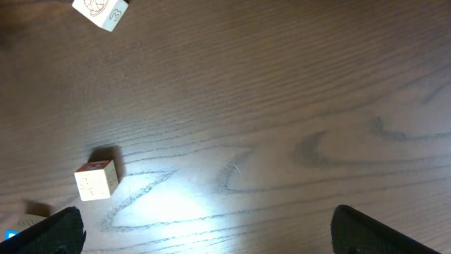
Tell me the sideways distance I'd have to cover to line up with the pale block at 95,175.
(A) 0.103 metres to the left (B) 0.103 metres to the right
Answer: A
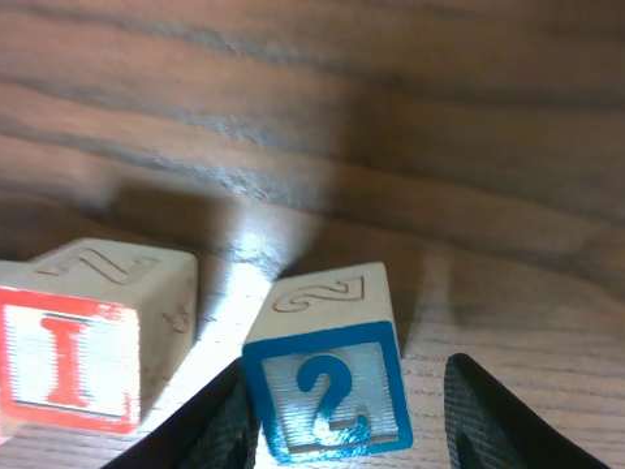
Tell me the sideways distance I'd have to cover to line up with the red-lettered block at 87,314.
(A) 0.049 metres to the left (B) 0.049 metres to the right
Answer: A
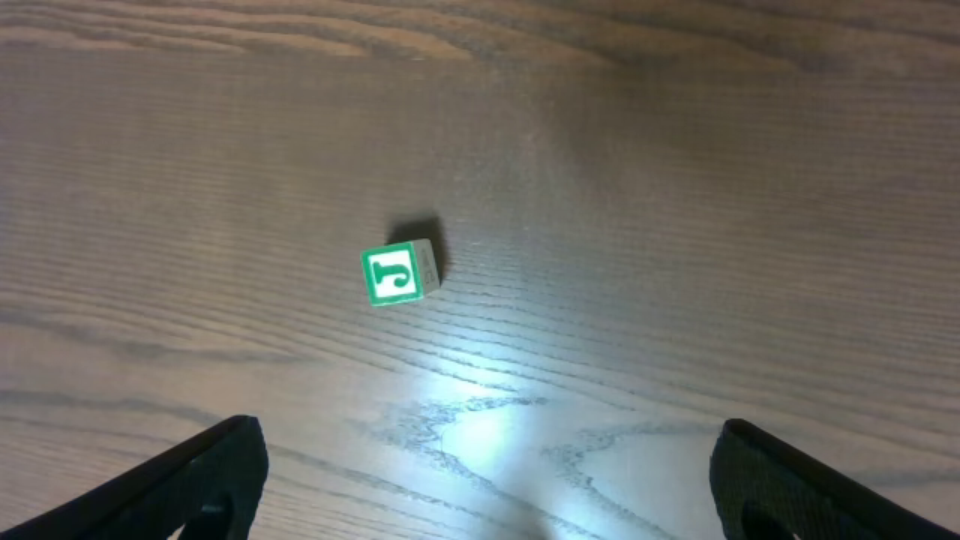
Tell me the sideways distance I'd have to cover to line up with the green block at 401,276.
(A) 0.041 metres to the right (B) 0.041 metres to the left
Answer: B
